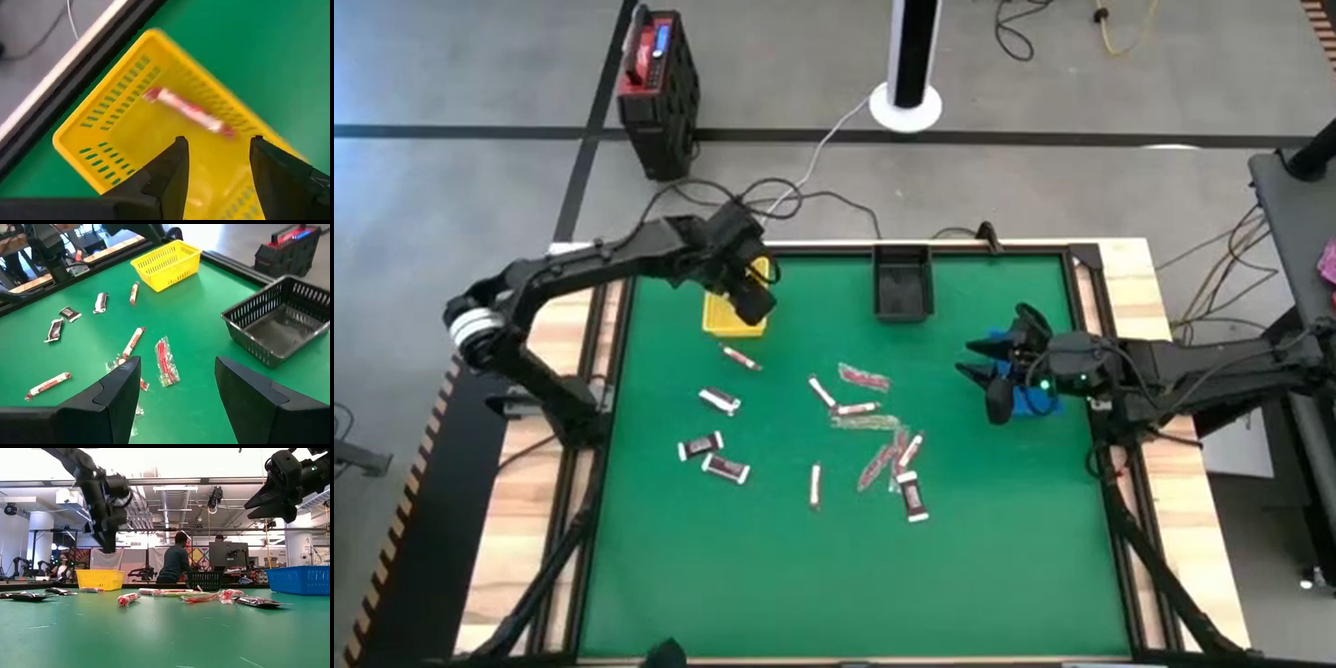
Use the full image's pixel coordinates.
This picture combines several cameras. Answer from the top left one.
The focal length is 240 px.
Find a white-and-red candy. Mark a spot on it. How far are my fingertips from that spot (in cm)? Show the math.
Where the fingertips would meet: at (220, 147), depth ≈ 11.0 cm
White-and-red candy: at (181, 109), depth ≈ 21.1 cm
Ahead = object depth - fingertip depth = 21.1 - 11.0 = 10.1 cm
Right of the fingertips ≈ -2.5 cm
Down from the fingertips ≈ -1.6 cm
Straight-line distance = sqrt(ahead^2 + right^2 + down^2) = sqrt(10.1^2 + (-2.5)^2 + (-1.6)^2) = 10.5 cm
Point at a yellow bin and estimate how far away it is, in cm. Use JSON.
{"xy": [130, 140], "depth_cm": 22.2}
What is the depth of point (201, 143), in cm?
21.8
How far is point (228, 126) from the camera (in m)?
0.212
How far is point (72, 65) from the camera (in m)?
0.223
